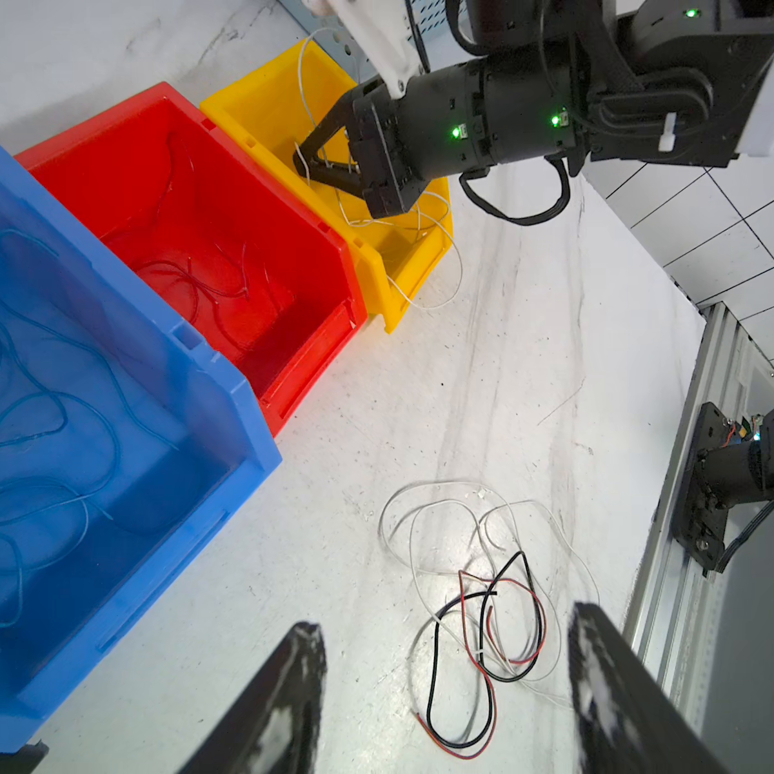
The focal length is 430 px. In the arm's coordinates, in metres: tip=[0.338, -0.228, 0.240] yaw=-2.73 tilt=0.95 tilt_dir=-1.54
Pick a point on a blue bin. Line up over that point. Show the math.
Blue bin: pixel (28, 442)
Where the gripper would land: (264, 597)
Gap right in the picture: about -0.136 m
Gap up in the picture: about 0.077 m
Picture right, in the arm's axes = (cos(yaw), sin(yaw)) = (cos(-2.73), sin(-2.73)) = (-0.916, -0.400)
Picture up, in the arm's axes = (-sin(yaw), cos(yaw)) = (0.400, -0.916)
Move = gap right * picture right + gap up * picture up = -0.136 * (-0.916, -0.400) + 0.077 * (0.400, -0.916) = (0.155, -0.016) m
New position = tip + move = (0.338, -0.228) + (0.155, -0.016) = (0.493, -0.244) m
Length of the move = sqrt(0.155^2 + (-0.016)^2) = 0.156 m
Already lined up (within 0.02 m)? 0.156 >= 0.02, so no
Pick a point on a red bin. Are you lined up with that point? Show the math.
Red bin: pixel (157, 181)
Where the gripper would land: (264, 597)
Gap right in the picture: about -0.104 m
Gap up in the picture: about 0.239 m
Picture right, in the arm's axes = (cos(yaw), sin(yaw)) = (cos(-2.73), sin(-2.73)) = (-0.916, -0.400)
Picture up, in the arm's axes = (-sin(yaw), cos(yaw)) = (0.400, -0.916)
Move = gap right * picture right + gap up * picture up = -0.104 * (-0.916, -0.400) + 0.239 * (0.400, -0.916) = (0.191, -0.177) m
New position = tip + move = (0.338, -0.228) + (0.191, -0.177) = (0.529, -0.405) m
Length of the move = sqrt(0.191^2 + (-0.177)^2) = 0.260 m
Lined up (within 0.02 m)? 0.260 >= 0.02, so no
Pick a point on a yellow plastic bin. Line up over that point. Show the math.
Yellow plastic bin: pixel (255, 108)
Where the gripper would land: (264, 597)
Gap right in the picture: about -0.054 m
Gap up in the picture: about 0.284 m
Picture right, in the arm's axes = (cos(yaw), sin(yaw)) = (cos(-2.73), sin(-2.73)) = (-0.916, -0.400)
Picture up, in the arm's axes = (-sin(yaw), cos(yaw)) = (0.400, -0.916)
Move = gap right * picture right + gap up * picture up = -0.054 * (-0.916, -0.400) + 0.284 * (0.400, -0.916) = (0.163, -0.239) m
New position = tip + move = (0.338, -0.228) + (0.163, -0.239) = (0.501, -0.467) m
Length of the move = sqrt(0.163^2 + (-0.239)^2) = 0.289 m
Already lined up (within 0.02 m)? 0.289 >= 0.02, so no
